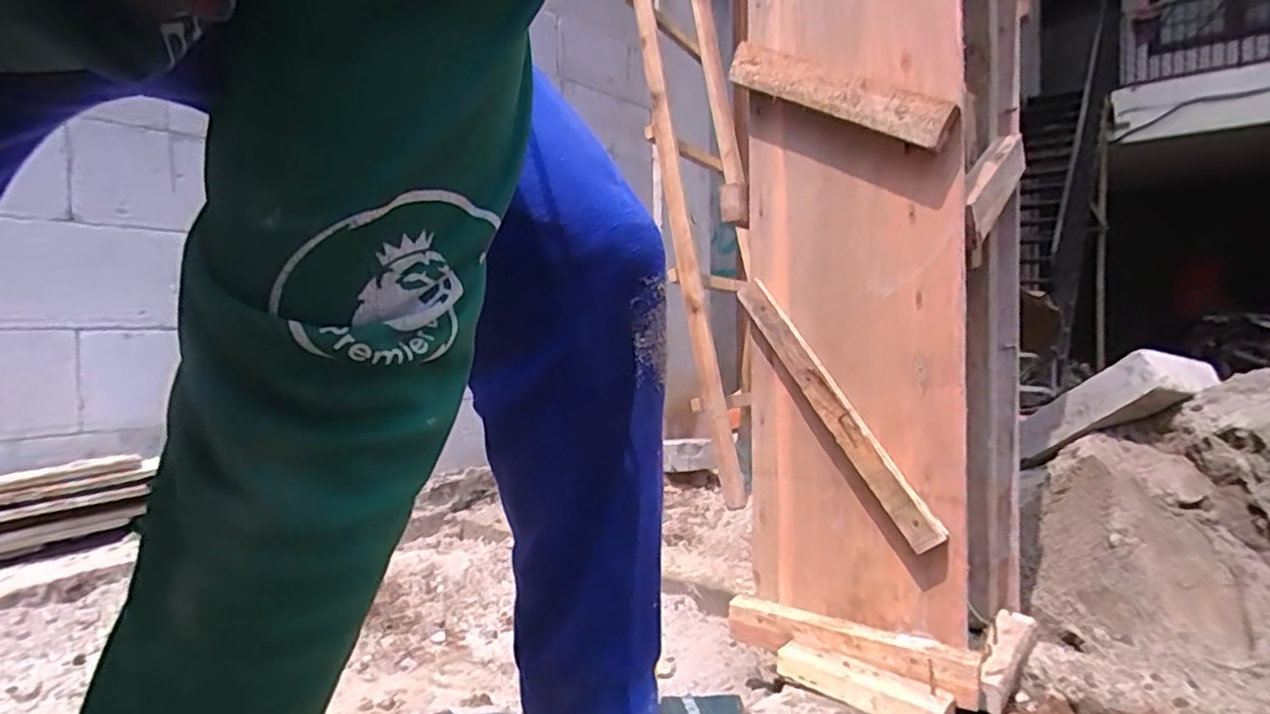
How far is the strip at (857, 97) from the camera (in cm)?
86.7
